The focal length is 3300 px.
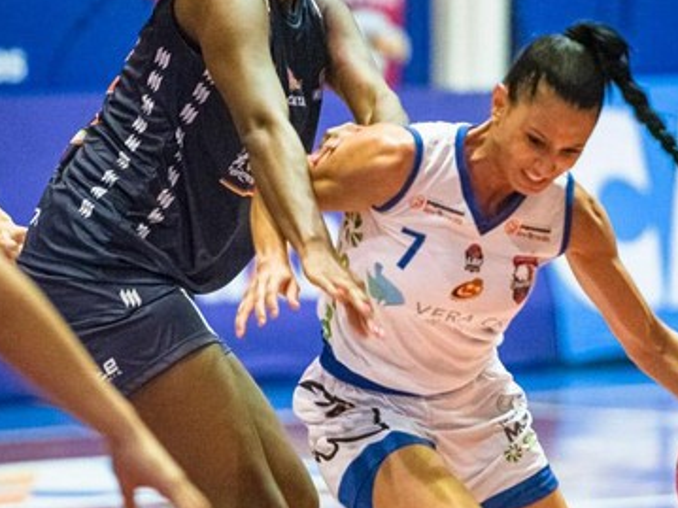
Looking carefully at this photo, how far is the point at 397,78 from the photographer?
81.4 ft

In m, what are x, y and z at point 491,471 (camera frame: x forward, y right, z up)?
(7.94, 0.37, -0.52)

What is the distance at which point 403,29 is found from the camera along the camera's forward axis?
2487 cm

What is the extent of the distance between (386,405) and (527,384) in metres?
11.3

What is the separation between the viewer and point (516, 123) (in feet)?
25.1

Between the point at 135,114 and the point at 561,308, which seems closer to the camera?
the point at 135,114

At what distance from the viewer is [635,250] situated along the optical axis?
64.8 ft

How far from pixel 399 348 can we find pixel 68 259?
83 cm

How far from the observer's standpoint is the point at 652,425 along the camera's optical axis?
17.1 metres

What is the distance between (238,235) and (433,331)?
544 millimetres

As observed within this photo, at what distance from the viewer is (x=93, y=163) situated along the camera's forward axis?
26.3 ft

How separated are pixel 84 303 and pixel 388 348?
0.76m

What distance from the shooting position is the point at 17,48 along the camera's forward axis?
22871mm

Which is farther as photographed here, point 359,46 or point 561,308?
point 561,308

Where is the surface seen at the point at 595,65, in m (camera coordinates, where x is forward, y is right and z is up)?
(7.65, 0.60, 0.44)

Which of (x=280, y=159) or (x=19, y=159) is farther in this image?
(x=19, y=159)

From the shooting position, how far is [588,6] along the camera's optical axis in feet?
84.5

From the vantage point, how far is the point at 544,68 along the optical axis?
24.8ft

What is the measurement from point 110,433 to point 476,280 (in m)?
3.23

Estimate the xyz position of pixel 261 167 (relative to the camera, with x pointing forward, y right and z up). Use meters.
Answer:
(7.40, -0.17, 0.19)
